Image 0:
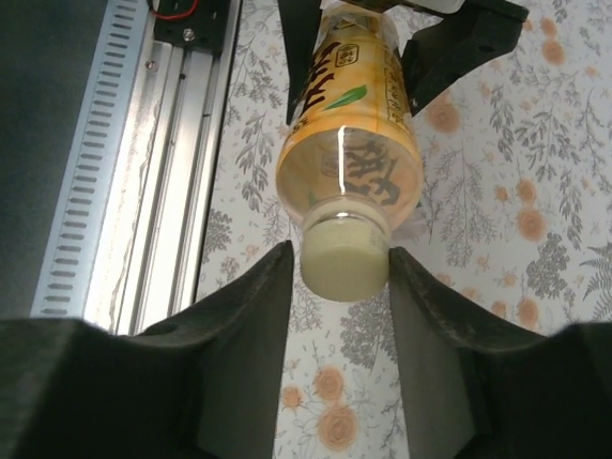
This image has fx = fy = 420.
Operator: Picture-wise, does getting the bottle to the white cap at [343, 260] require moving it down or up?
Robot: Down
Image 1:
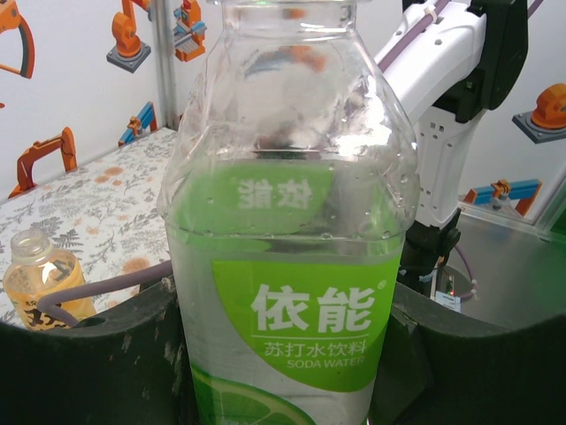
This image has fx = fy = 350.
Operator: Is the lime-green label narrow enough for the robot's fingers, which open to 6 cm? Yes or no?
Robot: Yes
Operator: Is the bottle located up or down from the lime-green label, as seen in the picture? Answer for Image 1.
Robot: Up
